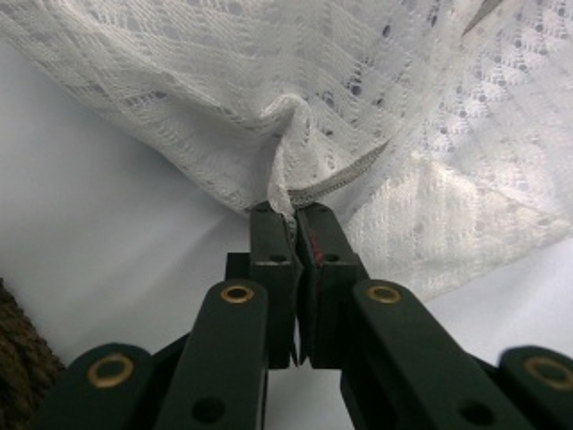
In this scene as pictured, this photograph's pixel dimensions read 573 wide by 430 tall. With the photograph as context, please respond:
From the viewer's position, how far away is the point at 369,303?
0.217ft

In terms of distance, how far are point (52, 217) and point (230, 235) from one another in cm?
5.3

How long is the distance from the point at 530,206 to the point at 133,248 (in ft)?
0.351

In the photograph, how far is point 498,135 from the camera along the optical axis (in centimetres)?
11.6

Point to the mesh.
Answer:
[287, 192]

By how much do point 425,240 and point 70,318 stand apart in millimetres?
96

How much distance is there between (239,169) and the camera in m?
0.099

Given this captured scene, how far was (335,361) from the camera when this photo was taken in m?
0.076

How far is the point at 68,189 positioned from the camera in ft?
0.364

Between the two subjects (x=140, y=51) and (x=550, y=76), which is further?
(x=550, y=76)

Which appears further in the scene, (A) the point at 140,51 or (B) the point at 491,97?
(B) the point at 491,97

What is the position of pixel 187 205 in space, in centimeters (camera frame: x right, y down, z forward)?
(-3.0, -0.3, 11.5)

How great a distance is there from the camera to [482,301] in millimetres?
120

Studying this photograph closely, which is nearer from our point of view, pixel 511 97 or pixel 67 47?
pixel 67 47

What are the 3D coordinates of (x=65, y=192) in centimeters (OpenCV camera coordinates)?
(-6.7, -0.7, 11.1)

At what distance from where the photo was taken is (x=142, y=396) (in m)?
0.050

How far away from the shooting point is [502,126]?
0.389 feet
